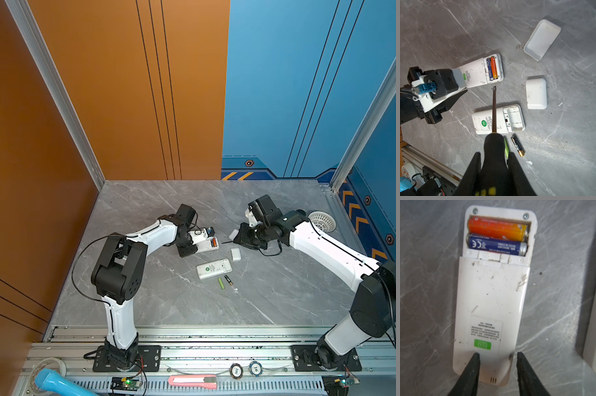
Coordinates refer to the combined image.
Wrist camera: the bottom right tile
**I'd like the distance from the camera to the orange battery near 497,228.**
About 8.1 centimeters.

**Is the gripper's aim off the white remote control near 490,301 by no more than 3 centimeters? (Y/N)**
N.

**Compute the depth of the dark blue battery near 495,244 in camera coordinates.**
About 8.1 centimeters.

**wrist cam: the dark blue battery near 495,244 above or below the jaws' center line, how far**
Up 8.3 centimeters.

